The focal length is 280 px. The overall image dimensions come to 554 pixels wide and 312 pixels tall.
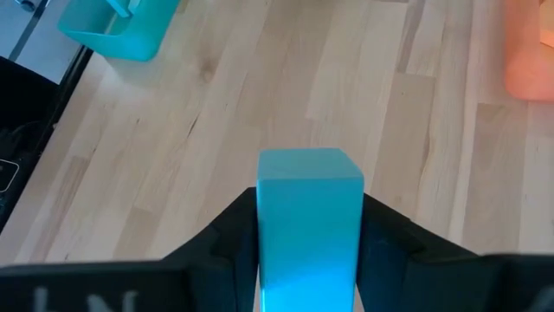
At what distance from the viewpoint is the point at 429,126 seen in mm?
319

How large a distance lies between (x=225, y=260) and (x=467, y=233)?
309mm

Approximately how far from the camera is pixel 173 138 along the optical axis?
1.244ft

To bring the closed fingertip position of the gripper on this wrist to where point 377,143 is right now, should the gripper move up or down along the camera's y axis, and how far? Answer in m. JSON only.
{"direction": "up", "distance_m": 0.033}

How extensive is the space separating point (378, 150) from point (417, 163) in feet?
0.144

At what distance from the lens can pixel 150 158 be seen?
0.377 metres

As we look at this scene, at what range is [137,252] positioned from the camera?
13.44 inches

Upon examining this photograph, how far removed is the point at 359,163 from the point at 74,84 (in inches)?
18.05

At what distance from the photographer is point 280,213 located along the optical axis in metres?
0.087

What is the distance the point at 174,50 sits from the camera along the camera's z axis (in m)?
0.426

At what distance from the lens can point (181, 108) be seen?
39.1 centimetres

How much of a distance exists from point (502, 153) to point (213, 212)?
0.330 meters

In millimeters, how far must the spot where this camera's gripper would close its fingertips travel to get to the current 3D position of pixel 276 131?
249

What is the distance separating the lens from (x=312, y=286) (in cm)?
9.3

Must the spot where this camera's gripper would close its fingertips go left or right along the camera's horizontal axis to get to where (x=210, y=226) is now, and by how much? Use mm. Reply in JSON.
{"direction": "left", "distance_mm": 28}

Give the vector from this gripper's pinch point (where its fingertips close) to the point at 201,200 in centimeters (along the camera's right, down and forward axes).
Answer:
(-10.5, 3.7, 23.6)

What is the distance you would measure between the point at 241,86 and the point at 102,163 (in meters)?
0.225

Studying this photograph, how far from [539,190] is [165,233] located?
413 millimetres

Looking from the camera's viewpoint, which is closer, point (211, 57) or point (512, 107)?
point (512, 107)

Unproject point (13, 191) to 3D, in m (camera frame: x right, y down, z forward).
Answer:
(-0.380, 0.051, 0.396)

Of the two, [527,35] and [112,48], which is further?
[112,48]

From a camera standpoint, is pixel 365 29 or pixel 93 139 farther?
pixel 93 139

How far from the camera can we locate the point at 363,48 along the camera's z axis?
36.3cm

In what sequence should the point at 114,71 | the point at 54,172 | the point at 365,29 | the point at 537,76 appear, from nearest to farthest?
the point at 537,76 → the point at 365,29 → the point at 54,172 → the point at 114,71

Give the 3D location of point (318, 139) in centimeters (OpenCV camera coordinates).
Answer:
(5.0, -1.9, 33.9)

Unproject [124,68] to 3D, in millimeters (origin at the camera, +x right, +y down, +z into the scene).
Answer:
(-242, -138, 436)

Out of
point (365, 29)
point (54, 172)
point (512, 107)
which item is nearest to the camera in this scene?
point (512, 107)
